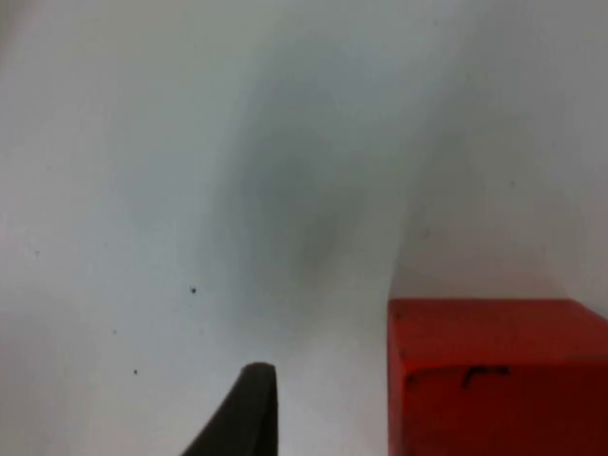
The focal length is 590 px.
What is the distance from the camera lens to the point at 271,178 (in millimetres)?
165

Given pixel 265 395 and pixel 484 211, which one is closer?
pixel 265 395

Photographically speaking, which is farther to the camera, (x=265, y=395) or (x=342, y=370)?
(x=342, y=370)

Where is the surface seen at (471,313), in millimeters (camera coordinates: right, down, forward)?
(42, 22, 149)

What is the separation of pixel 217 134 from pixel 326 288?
5.3cm

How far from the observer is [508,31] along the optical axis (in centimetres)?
15.7

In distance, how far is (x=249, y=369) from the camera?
4.42 inches

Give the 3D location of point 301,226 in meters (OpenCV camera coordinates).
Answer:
(-0.001, 0.000, 0.165)

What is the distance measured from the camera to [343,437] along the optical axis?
0.554 ft

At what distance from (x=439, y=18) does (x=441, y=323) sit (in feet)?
0.26

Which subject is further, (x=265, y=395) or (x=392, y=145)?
(x=392, y=145)

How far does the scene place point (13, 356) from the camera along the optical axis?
17.5 centimetres

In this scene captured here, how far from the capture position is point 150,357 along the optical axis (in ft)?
0.56

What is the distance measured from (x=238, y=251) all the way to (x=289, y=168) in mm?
28

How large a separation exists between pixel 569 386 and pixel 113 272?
121mm

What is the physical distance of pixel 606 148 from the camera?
0.16 m

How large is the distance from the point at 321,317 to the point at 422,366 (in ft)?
0.18

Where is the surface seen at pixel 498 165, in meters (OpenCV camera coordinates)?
(0.052, -0.017, 0.160)

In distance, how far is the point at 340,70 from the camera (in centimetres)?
16.1

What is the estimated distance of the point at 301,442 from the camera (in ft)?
0.56

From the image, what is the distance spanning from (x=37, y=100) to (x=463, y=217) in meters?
0.12
